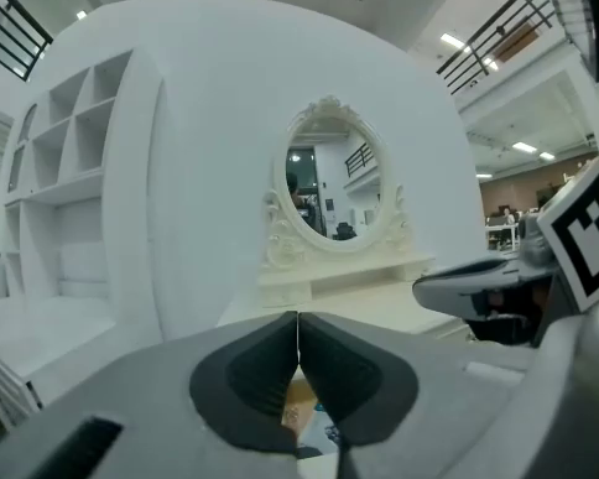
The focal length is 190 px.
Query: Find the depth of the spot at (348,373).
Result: About 7.1 centimeters.
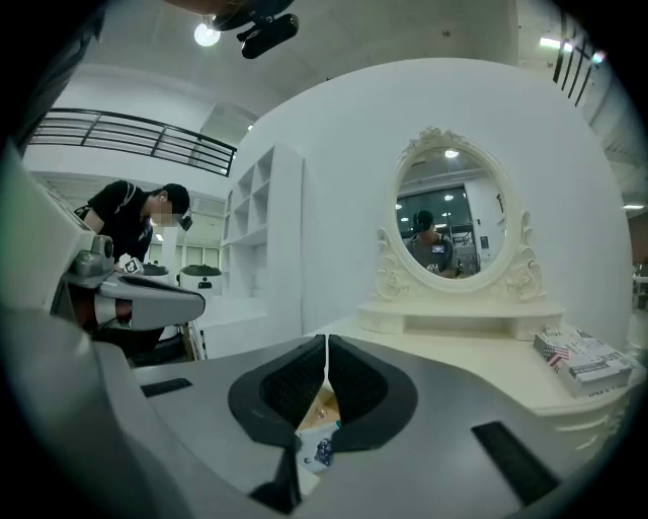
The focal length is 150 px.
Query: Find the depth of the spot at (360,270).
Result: About 72.7 centimeters.
